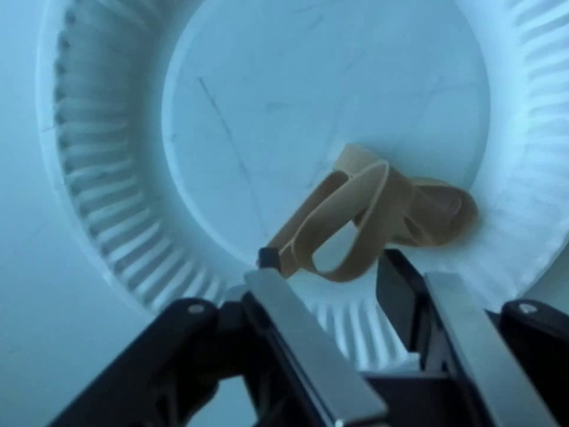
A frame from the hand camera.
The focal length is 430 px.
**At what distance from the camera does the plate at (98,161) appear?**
approx. 17.0 cm

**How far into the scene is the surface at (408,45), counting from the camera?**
approx. 18.0 cm

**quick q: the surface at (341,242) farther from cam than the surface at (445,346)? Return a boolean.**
true

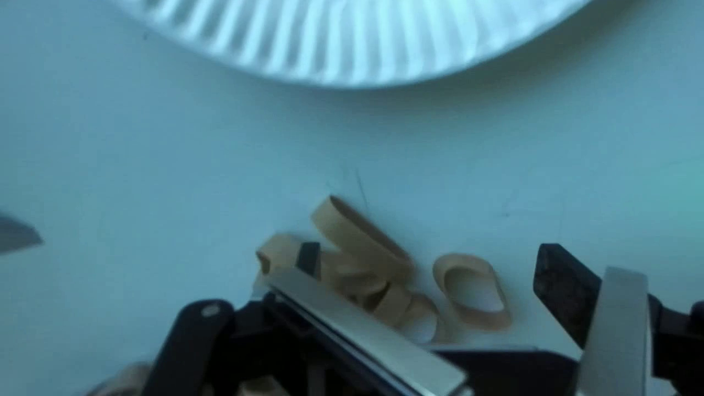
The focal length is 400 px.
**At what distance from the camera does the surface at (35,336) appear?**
approx. 23.4 cm

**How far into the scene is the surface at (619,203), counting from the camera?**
approx. 18.3 cm

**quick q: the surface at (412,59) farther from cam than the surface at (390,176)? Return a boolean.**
false

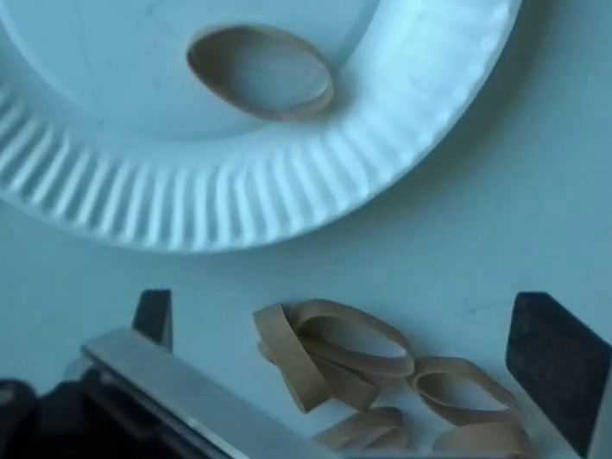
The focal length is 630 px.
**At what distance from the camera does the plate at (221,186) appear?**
approx. 23.9 cm

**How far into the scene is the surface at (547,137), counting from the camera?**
approx. 25.0 cm

